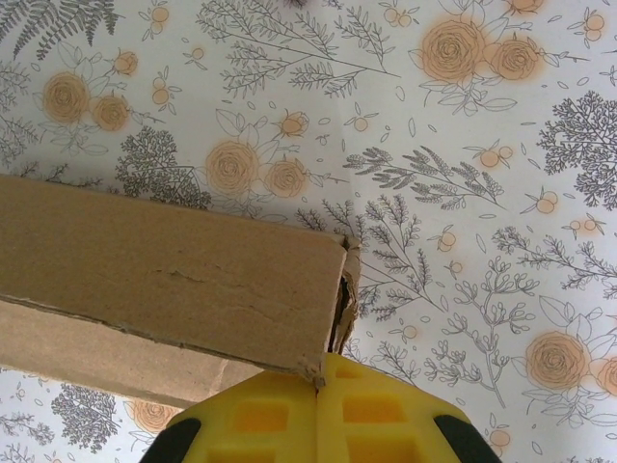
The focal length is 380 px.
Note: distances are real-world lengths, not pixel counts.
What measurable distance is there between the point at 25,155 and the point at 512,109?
368mm

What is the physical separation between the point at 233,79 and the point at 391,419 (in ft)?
0.854

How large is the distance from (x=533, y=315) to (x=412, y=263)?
0.286 feet

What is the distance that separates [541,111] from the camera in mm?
246

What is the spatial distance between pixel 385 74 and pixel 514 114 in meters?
0.090

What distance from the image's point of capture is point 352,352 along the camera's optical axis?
0.878 ft

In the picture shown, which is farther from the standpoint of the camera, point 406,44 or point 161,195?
point 161,195

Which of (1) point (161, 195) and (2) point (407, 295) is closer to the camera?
(2) point (407, 295)

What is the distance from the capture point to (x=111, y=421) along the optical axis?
0.968ft

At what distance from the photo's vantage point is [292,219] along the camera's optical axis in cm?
27.1

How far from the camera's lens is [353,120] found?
263 millimetres

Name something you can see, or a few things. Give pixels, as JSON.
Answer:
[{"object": "paper box", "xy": [165, 280]}]

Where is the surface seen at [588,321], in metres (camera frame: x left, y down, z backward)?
(-0.183, 0.060, -0.246)

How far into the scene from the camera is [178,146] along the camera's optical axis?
11.06 inches

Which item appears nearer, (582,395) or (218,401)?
(218,401)

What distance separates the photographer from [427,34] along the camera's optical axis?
0.835ft

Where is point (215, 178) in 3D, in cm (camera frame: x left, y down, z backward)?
(7.1, -3.9, -27.8)

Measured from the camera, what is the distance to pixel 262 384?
0.078m
